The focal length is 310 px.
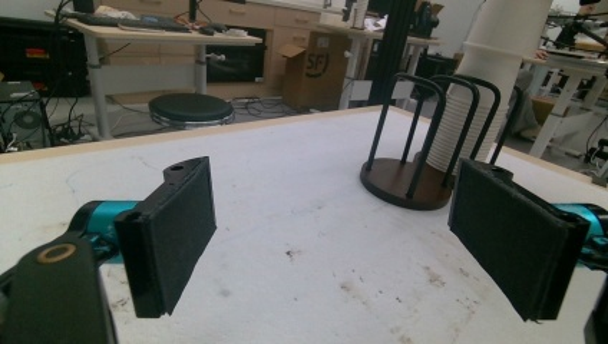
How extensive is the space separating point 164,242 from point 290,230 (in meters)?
0.199

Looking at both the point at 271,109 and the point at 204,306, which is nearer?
the point at 204,306

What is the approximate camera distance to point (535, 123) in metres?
3.015

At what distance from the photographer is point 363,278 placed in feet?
0.750

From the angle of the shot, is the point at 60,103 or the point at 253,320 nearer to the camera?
the point at 253,320

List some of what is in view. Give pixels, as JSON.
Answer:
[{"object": "hoops", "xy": [459, 122]}]

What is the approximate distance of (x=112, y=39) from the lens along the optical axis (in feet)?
3.813

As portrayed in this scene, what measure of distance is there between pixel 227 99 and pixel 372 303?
2590 mm

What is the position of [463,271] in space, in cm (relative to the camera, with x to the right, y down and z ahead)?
(13.2, 8.2, 25.2)

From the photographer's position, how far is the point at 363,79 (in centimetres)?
234.9

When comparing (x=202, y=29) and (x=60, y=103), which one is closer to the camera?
(x=202, y=29)

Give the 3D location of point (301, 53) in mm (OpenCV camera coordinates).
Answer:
(-7, -923, 2446)

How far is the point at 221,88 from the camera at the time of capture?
254.7 cm

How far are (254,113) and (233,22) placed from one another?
0.714m

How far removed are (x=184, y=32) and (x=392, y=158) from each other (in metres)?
1.323

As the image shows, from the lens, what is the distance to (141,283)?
0.068 m

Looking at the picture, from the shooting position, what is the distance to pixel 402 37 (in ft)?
4.484

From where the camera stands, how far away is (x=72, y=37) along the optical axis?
196.4 centimetres
